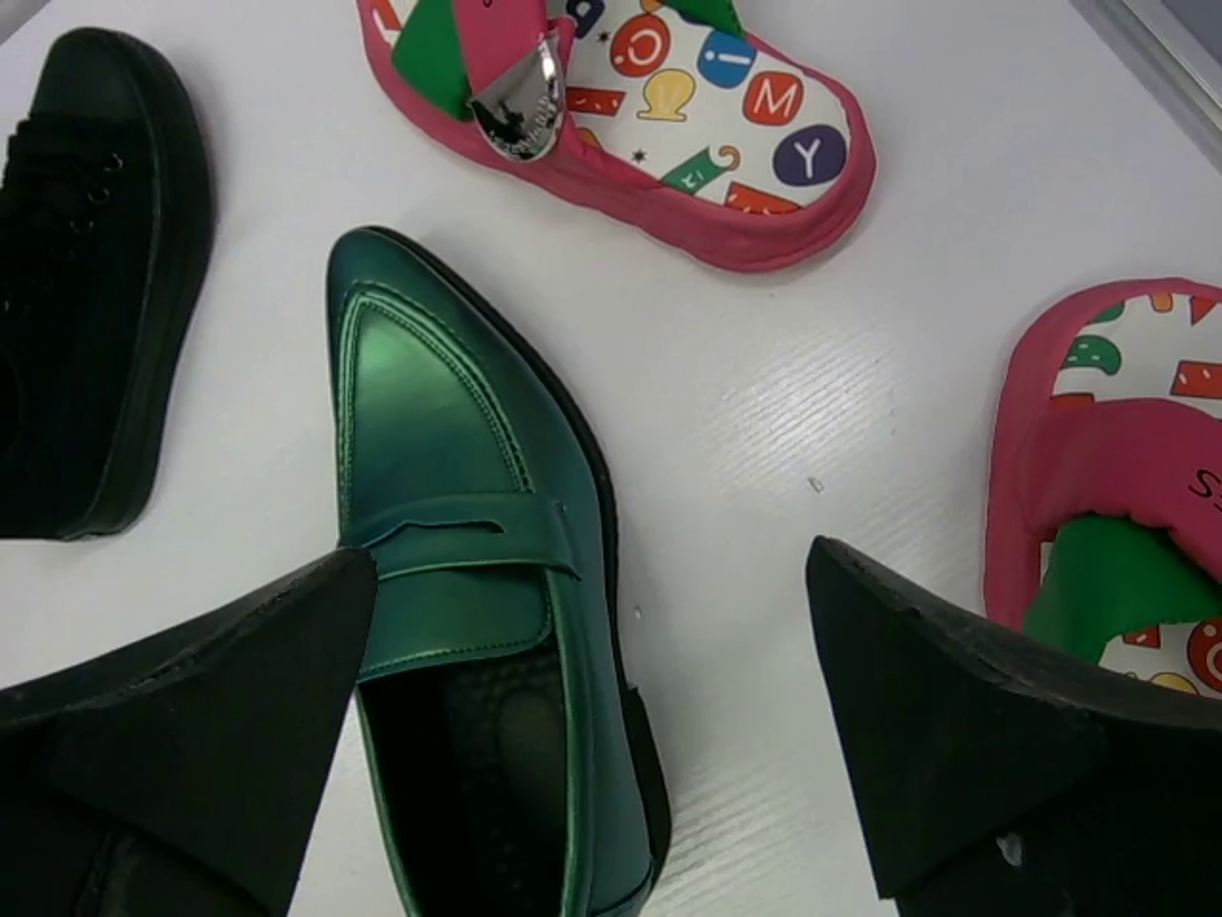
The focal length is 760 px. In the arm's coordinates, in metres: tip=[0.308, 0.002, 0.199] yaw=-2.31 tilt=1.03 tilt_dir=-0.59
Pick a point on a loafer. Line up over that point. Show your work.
Loafer: pixel (459, 497)
Spot straight below the gripper: (701, 564)
Gap right in the image ≈ -0.077 m
Gap up in the image ≈ 0.024 m
Image right, in the arm's axes = (cos(yaw), sin(yaw)) = (cos(-2.31), sin(-2.31)) = (-0.674, -0.739)
Image up, in the arm's axes = (-sin(yaw), cos(yaw)) = (0.739, -0.674)
Move = gap right × image right + gap up × image up = -0.077 × (-0.674, -0.739) + 0.024 × (0.739, -0.674) = (0.070, 0.041) m
Goal = tip + move = (0.308, 0.002) + (0.070, 0.041) = (0.378, 0.043) m
Length of the move = √(0.070² + 0.041²) = 0.081 m
Lined up before moving (within 0.02 m)? 0.081 ≥ 0.02, so no
